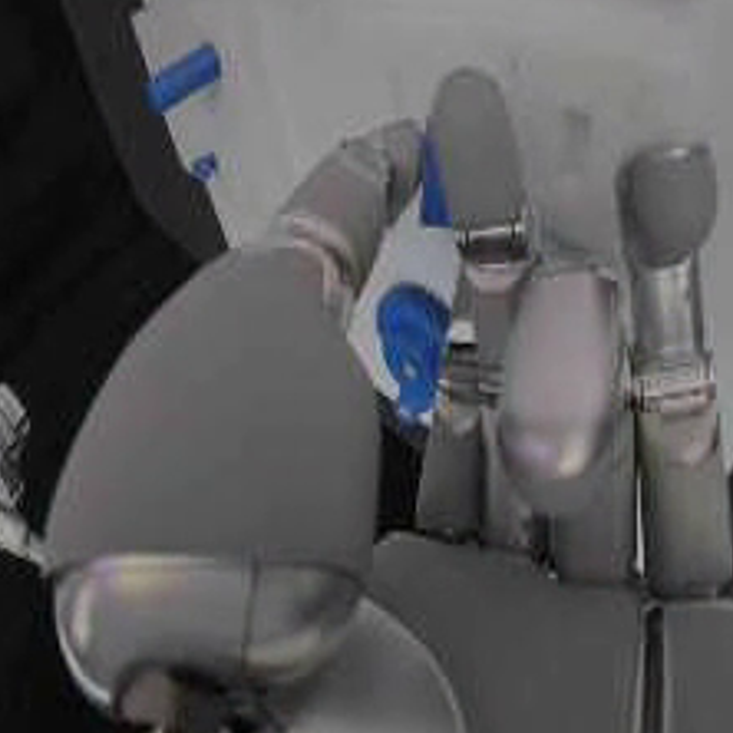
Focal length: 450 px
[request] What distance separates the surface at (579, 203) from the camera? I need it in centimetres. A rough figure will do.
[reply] The depth is 12 centimetres.
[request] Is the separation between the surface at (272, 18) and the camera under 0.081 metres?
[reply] no
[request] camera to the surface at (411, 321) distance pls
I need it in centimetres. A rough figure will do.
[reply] 21 centimetres.
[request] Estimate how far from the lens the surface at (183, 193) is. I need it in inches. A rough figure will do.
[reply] Roughly 18 inches from the viewpoint.
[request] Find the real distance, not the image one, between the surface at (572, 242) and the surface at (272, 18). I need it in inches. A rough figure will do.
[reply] Around 6 inches.
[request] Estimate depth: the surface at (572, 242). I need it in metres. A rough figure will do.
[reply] Its depth is about 0.13 metres.
